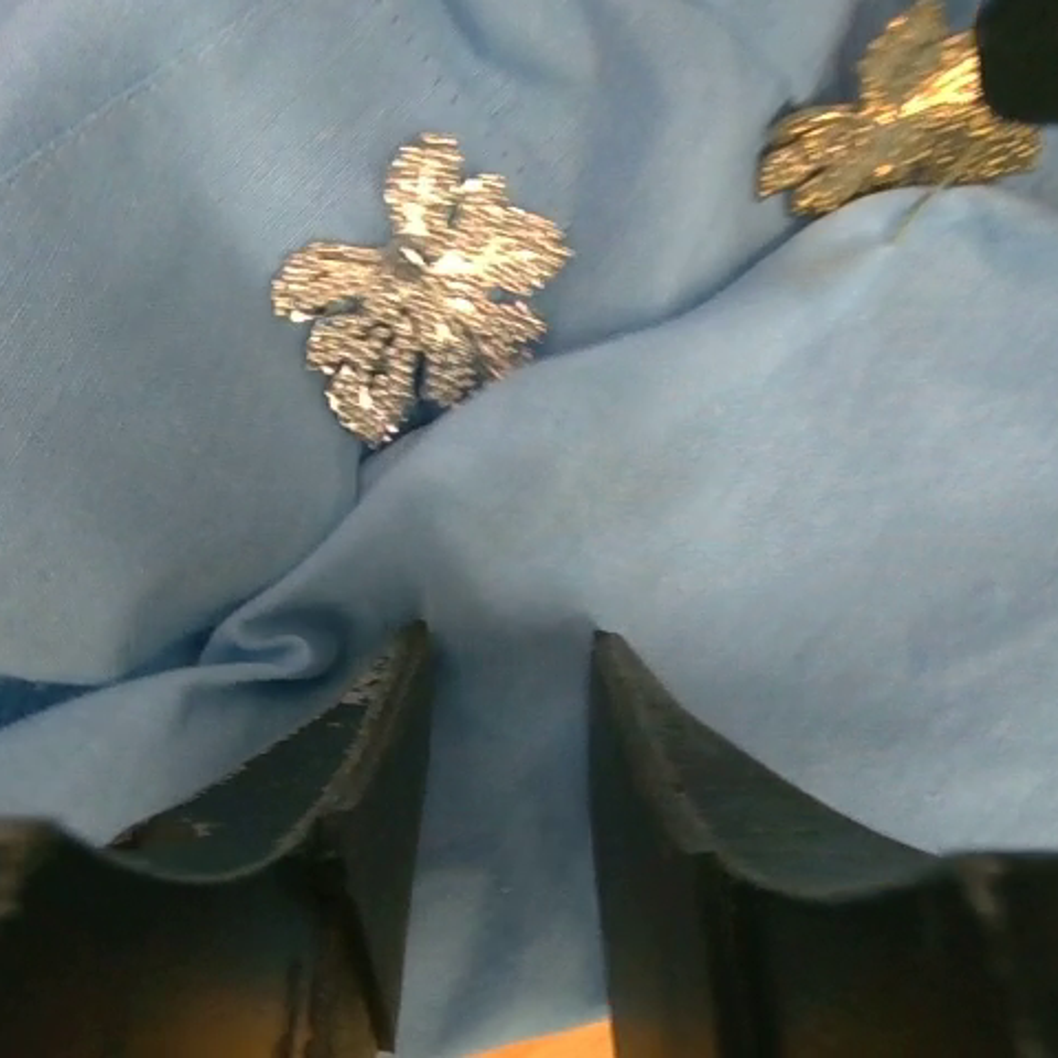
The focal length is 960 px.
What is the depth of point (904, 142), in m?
0.127
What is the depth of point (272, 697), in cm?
13.0
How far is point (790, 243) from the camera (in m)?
0.134
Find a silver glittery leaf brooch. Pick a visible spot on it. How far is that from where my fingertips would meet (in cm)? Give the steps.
Where the fingertips would meet: at (508, 650), depth: about 14.9 cm
Silver glittery leaf brooch: at (413, 307), depth: about 12.4 cm
Ahead = object depth - fingertip depth = 12.4 - 14.9 = -2.5 cm
Right of the fingertips: about -1.2 cm
Down from the fingertips: about -4.8 cm
Total distance = sqrt(ahead^2 + right^2 + down^2) = sqrt((-2.5)^2 + (-1.2)^2 + (-4.8)^2) = 5.5 cm
